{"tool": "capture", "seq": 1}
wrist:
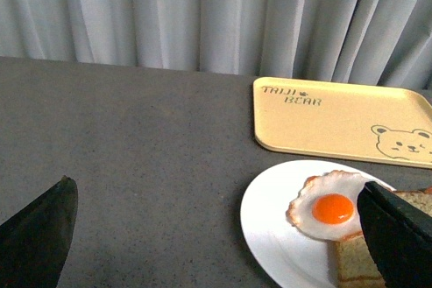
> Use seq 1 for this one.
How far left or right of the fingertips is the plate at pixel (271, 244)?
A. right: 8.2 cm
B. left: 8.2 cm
A.
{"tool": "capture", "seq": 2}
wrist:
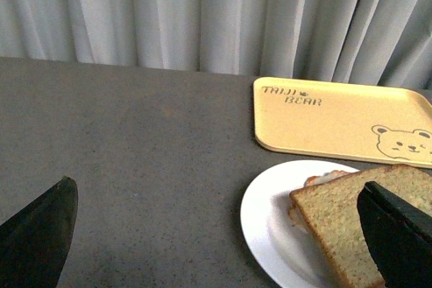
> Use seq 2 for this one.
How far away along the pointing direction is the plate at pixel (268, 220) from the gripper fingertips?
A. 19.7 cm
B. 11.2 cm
A.
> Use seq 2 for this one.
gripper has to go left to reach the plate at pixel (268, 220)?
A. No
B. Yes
A.
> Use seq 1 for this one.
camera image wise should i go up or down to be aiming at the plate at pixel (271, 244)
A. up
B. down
B.
